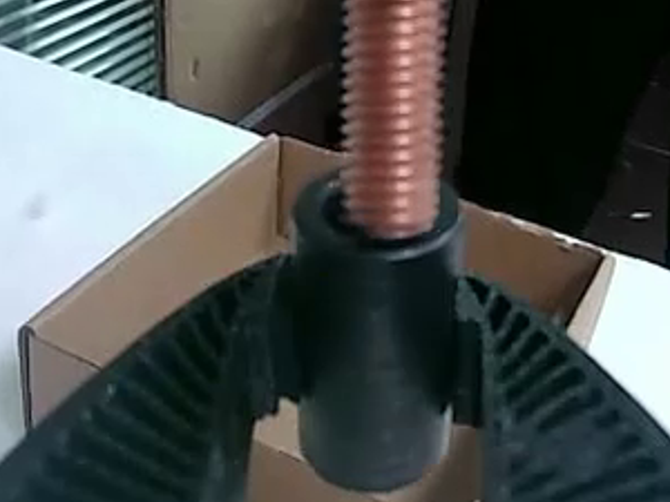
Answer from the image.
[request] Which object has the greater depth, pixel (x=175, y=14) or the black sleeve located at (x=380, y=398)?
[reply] pixel (x=175, y=14)
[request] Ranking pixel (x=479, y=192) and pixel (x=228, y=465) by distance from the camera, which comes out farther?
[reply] pixel (x=479, y=192)
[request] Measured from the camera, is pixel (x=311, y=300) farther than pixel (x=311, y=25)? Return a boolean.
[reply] false
